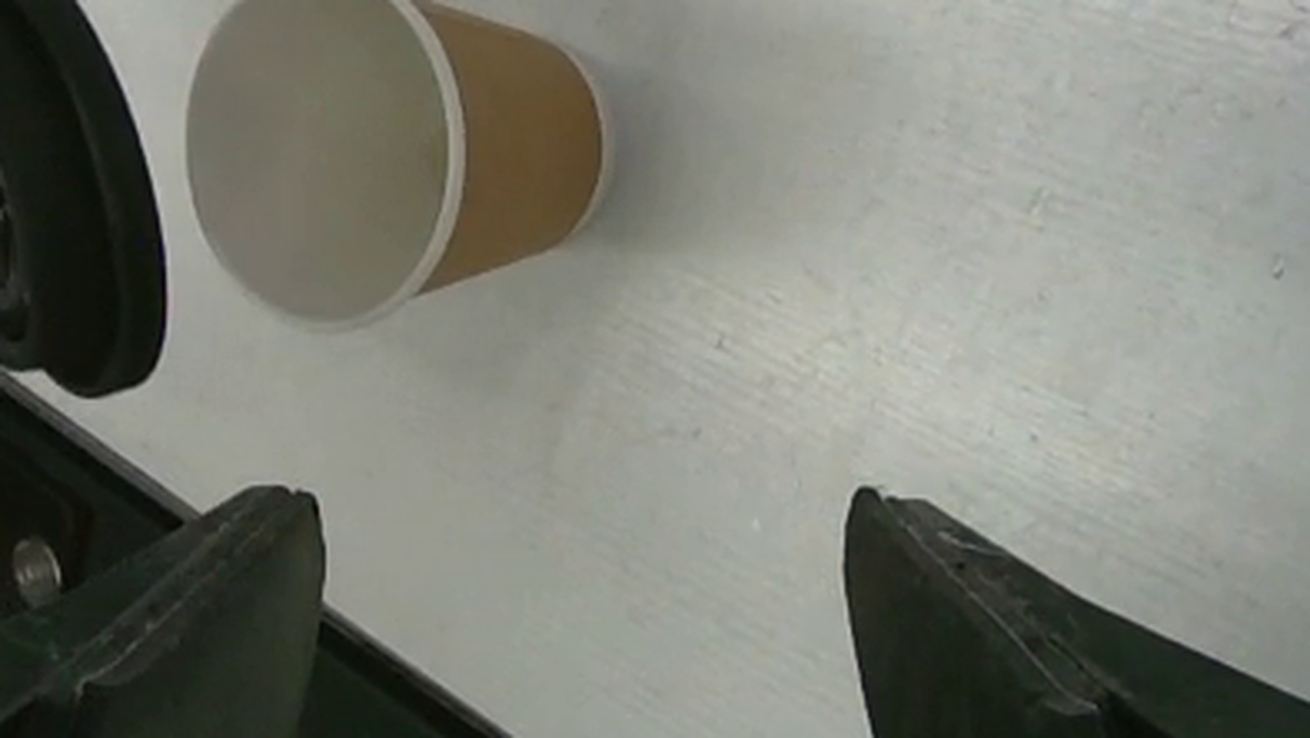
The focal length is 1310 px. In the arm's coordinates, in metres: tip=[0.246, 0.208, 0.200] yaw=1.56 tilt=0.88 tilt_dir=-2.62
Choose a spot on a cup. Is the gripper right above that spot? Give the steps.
Cup: at (387, 144)
Where the gripper would land: (998, 265)
Gap right in the picture ≈ -0.147 m
Gap up in the picture ≈ 0.028 m
Picture right, in the arm's axes = (cos(yaw), sin(yaw)) = (cos(1.56), sin(1.56)) = (0.011, 1.000)
Picture up, in the arm's axes = (-sin(yaw), cos(yaw)) = (-1.000, 0.011)
Move = gap right × picture right + gap up × picture up = -0.147 × (0.011, 1.000) + 0.028 × (-1.000, 0.011) = (-0.030, -0.147) m
New position = tip + move = (0.246, 0.208) + (-0.030, -0.147) = (0.216, 0.061) m
Length of the move = √((-0.030)² + (-0.147)²) = 0.150 m
Lined up (within 0.02 m)? 0.150 ≥ 0.02, so no
